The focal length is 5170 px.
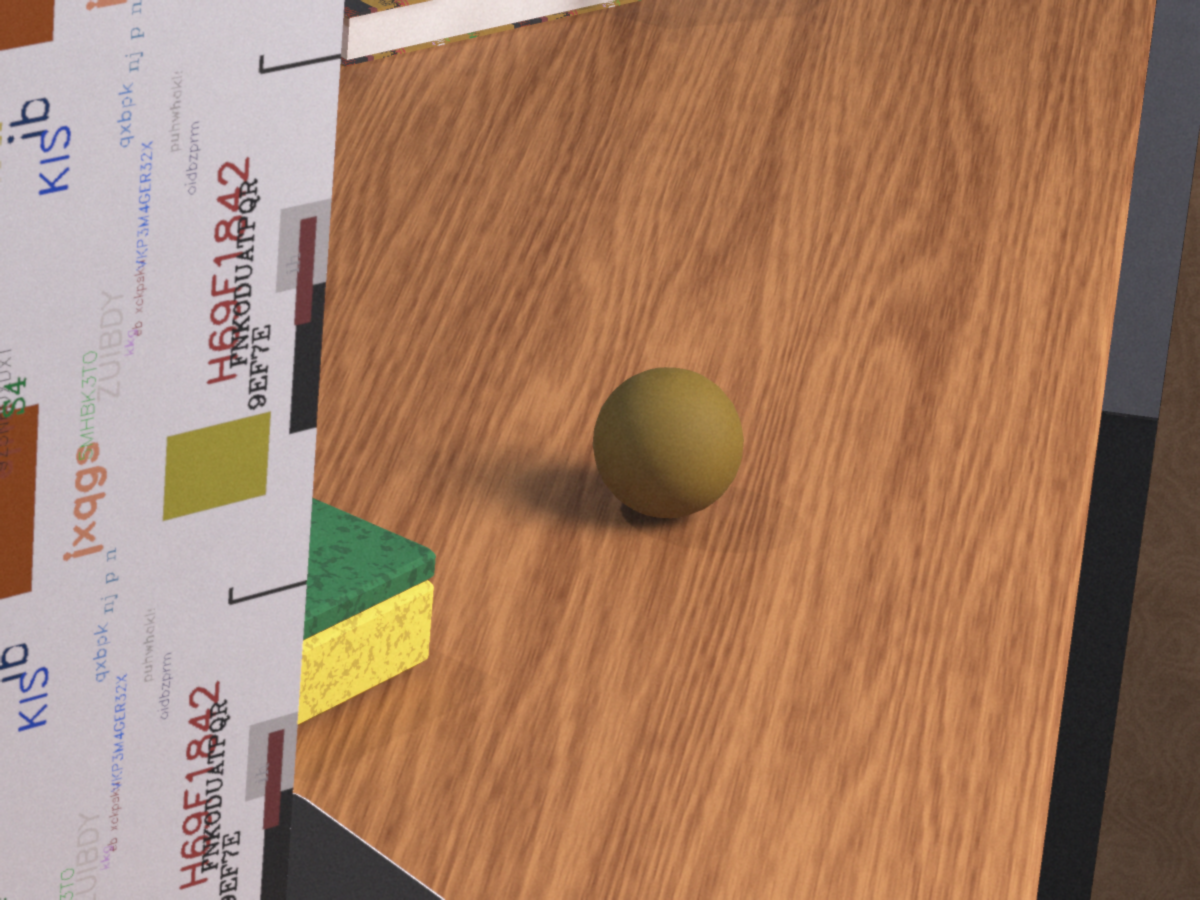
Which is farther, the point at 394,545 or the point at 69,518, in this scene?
the point at 394,545

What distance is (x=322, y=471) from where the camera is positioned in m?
1.113

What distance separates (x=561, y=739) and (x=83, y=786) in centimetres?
28.8

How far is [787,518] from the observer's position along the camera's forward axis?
3.644 ft

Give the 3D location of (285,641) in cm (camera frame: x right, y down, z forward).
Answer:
(-4.5, 2.8, 74.6)

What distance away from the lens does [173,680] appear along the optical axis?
73.5 cm

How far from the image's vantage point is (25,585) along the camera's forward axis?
27.99 inches

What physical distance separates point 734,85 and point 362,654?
1.182ft

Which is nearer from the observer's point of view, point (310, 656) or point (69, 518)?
point (69, 518)

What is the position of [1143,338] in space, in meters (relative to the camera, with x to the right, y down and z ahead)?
(0.349, -0.072, 3.313)

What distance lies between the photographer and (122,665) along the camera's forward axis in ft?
2.388

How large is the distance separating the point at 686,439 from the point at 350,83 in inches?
10.34

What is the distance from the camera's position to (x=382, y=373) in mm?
1161

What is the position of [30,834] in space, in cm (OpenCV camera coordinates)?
(-8.0, 5.4, 73.0)

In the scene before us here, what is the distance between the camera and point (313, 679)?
3.296ft

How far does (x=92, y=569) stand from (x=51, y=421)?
0.026 meters

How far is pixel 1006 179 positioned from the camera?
4.253ft

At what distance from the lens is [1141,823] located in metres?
2.563

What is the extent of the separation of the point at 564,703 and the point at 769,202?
272 millimetres

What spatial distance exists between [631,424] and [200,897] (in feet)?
1.138
